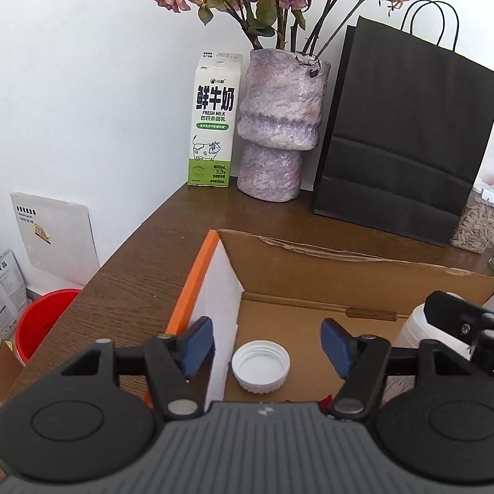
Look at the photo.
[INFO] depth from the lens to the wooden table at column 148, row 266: 292mm
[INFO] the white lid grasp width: 43mm
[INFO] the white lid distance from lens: 198mm
